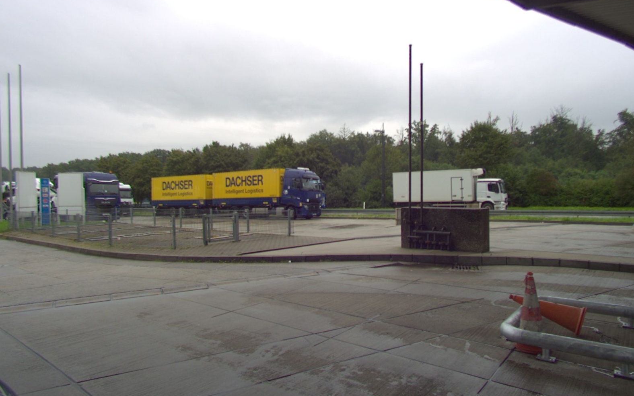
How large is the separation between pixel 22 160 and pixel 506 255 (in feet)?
93.1

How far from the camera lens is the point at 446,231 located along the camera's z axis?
9.96 meters

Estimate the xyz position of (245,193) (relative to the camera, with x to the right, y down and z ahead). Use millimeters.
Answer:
(-5926, -388, 33637)

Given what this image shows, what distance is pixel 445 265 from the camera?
30.0 feet

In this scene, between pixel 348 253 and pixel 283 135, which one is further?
pixel 283 135

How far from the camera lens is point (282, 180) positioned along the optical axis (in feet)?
105

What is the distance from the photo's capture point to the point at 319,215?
31924 millimetres

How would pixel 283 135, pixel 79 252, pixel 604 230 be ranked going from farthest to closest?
pixel 283 135, pixel 604 230, pixel 79 252

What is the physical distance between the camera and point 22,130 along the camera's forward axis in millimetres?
25541

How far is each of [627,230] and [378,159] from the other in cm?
3130

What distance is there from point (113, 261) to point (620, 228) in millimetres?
20908

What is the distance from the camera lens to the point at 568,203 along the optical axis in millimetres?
38996

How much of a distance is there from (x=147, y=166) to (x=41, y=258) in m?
61.4

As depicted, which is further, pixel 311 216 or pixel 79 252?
pixel 311 216

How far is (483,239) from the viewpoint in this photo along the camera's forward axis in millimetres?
9387

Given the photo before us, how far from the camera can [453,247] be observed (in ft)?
32.3

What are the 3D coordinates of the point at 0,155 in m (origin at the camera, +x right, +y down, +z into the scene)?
(-22.38, -2.93, 28.64)

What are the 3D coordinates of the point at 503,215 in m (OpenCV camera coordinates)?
(13.00, 1.17, 27.78)

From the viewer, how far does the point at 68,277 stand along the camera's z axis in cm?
826

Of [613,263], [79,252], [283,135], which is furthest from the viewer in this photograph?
[283,135]

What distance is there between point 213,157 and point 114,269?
5264cm

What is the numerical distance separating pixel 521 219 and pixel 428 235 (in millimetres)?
17127

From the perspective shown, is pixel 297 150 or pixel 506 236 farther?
pixel 297 150
